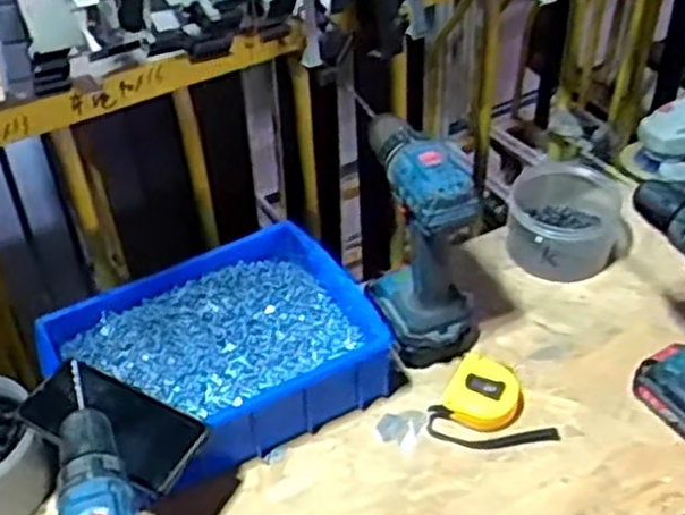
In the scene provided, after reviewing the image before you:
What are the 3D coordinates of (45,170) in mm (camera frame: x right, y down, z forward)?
(-337, -98, 984)

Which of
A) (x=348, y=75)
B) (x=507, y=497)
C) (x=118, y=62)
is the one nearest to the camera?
(x=507, y=497)

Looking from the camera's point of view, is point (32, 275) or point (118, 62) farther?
point (32, 275)

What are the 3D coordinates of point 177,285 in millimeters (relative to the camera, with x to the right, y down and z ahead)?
(-168, 28, 893)

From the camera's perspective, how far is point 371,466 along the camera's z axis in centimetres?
81.9

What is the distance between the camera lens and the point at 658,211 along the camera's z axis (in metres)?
0.77

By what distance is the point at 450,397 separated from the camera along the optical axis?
833 mm

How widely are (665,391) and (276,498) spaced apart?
0.36m

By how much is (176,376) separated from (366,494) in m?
0.20

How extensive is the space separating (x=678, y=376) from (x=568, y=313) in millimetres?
146

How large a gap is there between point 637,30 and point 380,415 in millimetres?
1745

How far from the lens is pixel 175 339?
84.9cm

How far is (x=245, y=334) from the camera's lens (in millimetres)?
864

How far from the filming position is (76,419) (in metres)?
0.62

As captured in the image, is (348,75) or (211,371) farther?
(348,75)

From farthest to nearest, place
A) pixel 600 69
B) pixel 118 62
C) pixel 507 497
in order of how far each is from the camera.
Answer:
pixel 600 69, pixel 118 62, pixel 507 497

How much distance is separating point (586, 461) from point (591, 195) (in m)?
0.36

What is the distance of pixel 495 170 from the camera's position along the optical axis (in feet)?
7.47

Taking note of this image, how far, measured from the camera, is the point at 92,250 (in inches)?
40.59

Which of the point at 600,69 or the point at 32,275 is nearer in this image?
the point at 32,275

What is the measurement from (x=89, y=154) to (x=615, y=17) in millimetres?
1613

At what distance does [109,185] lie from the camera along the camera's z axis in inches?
38.71

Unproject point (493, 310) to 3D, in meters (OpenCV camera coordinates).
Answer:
(0.156, 0.054, 0.944)
